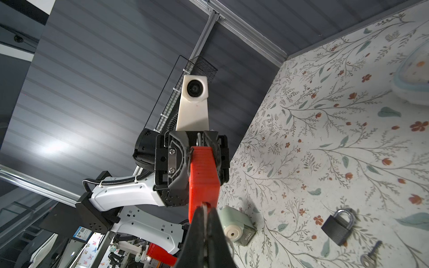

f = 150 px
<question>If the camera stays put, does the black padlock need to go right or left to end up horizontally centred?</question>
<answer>left</answer>
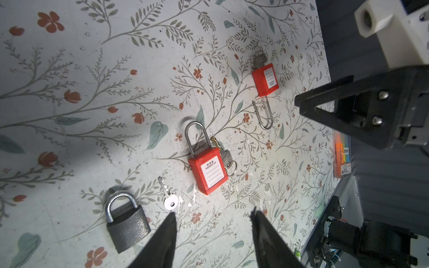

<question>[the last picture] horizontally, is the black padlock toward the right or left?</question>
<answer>left</answer>
